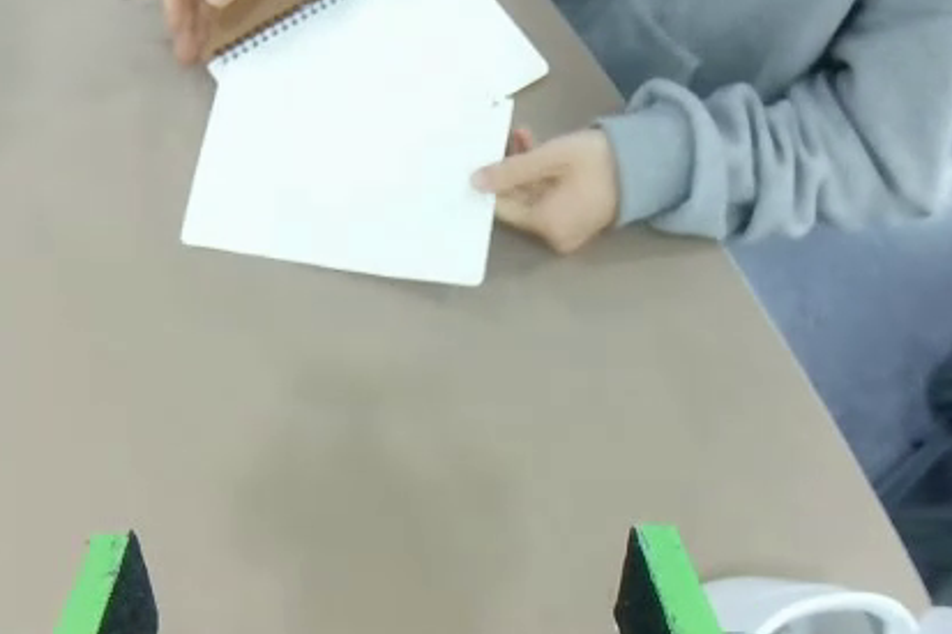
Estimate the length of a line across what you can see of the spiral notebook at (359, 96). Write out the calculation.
Real size: about 22.1 cm
Edges: (211, 71), (511, 122)
Size in pixels = sqrt((511 - 211)^2 + (122 - 71)^2) = 304 px
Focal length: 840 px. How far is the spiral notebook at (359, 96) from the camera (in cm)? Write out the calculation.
Distance from the camera = focal length * real size / size in pixels = 840 * 22.1 / 304 = 61.1 cm
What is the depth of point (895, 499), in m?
1.374
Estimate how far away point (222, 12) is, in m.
0.576
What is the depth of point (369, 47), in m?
0.582
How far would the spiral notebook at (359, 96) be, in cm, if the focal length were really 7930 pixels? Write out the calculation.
Distance from the camera = focal length * real size / size in pixels = 7930 * 22.1 / 304 = 576.5 cm
